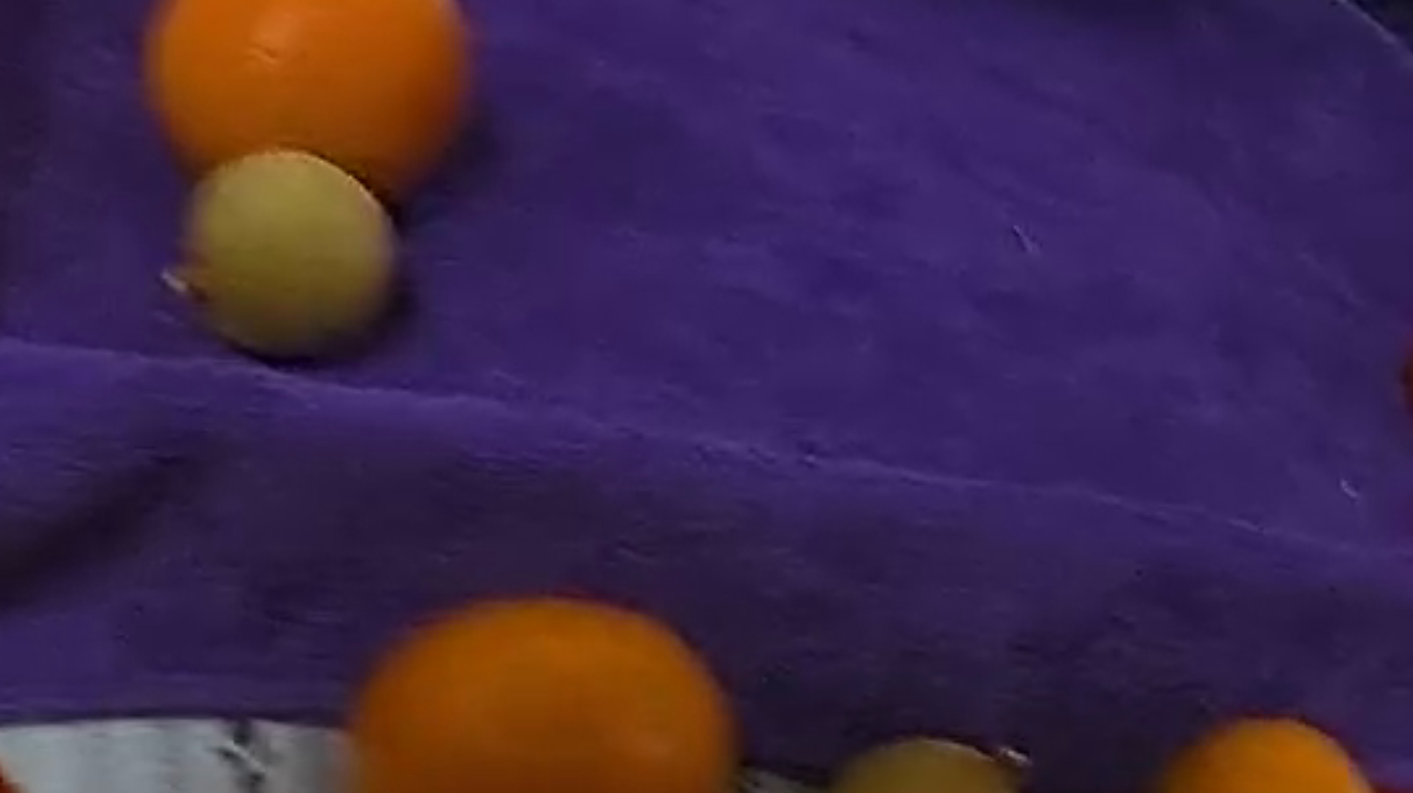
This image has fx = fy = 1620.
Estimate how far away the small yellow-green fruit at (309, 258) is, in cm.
19.3
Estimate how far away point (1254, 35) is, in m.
0.351
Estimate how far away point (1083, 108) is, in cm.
33.0
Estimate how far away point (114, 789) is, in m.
0.152
